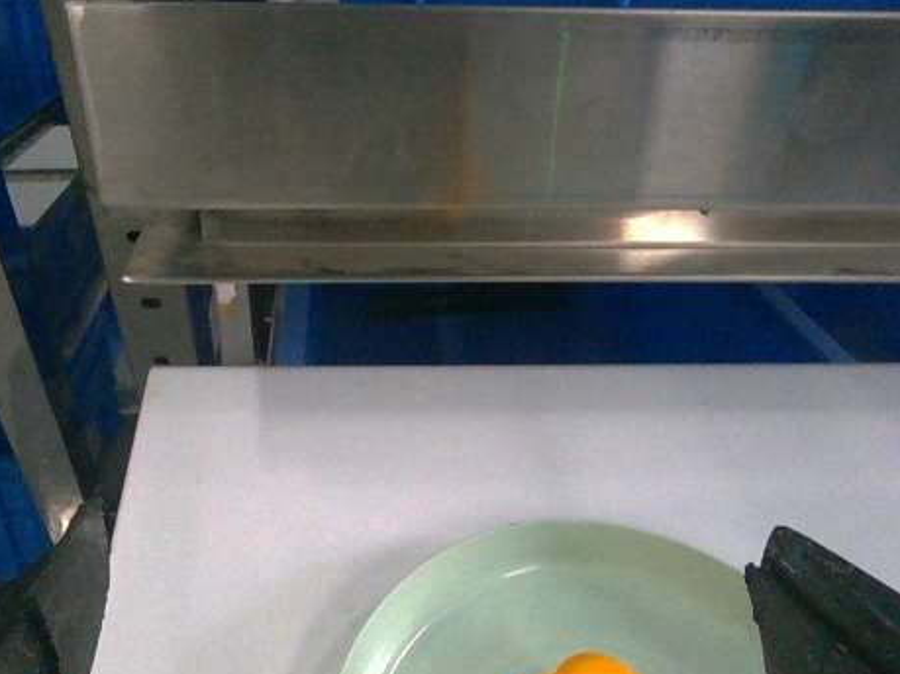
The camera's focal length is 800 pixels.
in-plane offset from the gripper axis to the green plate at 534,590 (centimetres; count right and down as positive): [+6.0, +14.5]
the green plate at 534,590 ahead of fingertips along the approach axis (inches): 5.6
